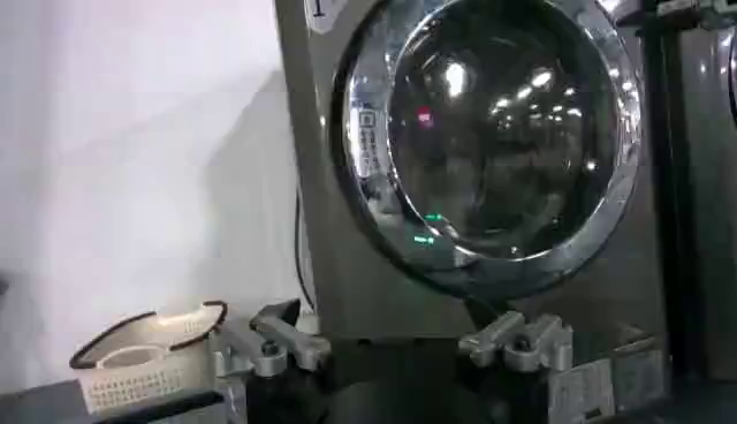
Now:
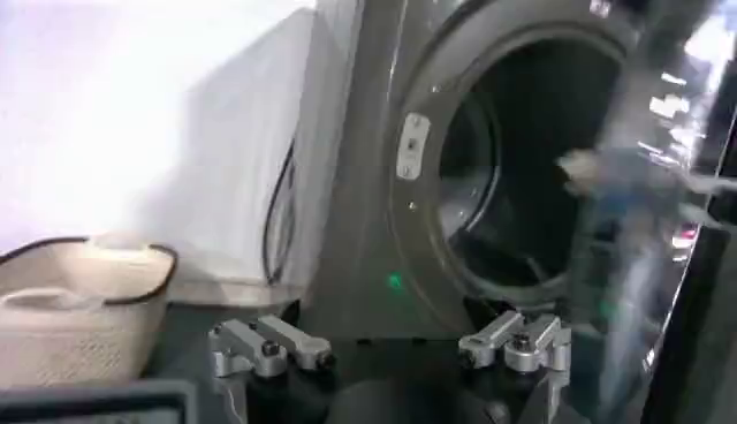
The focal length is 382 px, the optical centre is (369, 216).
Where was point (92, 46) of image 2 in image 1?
[121, 157]
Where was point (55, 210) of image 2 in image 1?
[126, 295]
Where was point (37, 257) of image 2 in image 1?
[122, 332]
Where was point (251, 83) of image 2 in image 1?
[250, 144]
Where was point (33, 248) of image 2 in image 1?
[118, 327]
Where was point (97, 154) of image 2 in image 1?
[145, 241]
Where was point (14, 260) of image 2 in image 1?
[102, 336]
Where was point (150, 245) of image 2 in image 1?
[204, 303]
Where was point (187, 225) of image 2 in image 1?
[230, 278]
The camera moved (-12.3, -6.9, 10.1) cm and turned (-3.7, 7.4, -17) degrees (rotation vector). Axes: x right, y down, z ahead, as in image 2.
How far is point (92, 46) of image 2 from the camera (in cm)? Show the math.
Match in image 1: (121, 157)
Lens distortion: small
Corrected for the turn = (121, 157) rotated by (3.7, -7.4, 17) degrees = (75, 38)
Shift in x = 75 - 92 = -17 px
Pixels from centre = 75 - 369 = -294 px
Depth = (focal length * move right - pixels from centre * move ahead) / shift = (382 * (-12.3) - (-294) * 10.1) / (-17) = (-4698.6 - (-2969.4)) / (-17) = -1729.2 / (-17) = 101.7 cm
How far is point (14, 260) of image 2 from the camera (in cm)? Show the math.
Match in image 1: (102, 336)
Lens distortion: small
Corrected for the turn = (102, 336) rotated by (3.7, -7.4, 17) degrees = (2, 223)
Shift in y = 223 - 260 = -37 px
Pixels from centre = 223 - 216 = 7 px
Depth = (focal length * move down - pixels from centre * move ahead) / shift = (382 * (-6.9) - 7 * 10.1) / (-37) = (-2635.8 - 70.7) / (-37) = -2706.5 / (-37) = 73.1 cm
